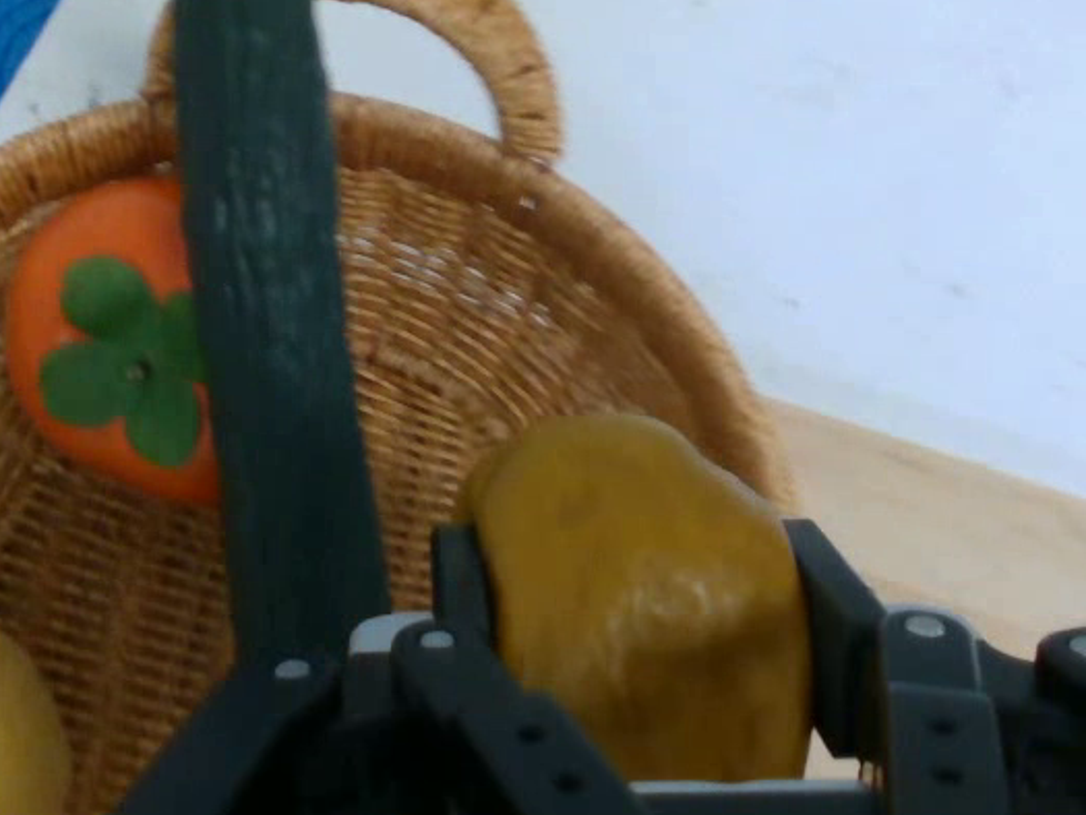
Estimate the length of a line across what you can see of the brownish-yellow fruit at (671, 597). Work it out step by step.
Real size: about 4.0 cm
Edges: (498, 614), (801, 586)
Apparent size = sqrt((801 - 498)^2 + (614 - 586)^2) = 304 px
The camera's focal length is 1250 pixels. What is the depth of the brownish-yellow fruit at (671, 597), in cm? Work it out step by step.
Distance = focal length * real size / apparent size = 1250 * 4.0 / 304 = 16.4 cm
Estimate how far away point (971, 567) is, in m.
0.36
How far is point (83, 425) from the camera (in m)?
0.31
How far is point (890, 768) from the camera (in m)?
0.11
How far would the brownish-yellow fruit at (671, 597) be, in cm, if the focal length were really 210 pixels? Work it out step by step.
Distance = focal length * real size / apparent size = 210 * 4.0 / 304 = 2.8 cm
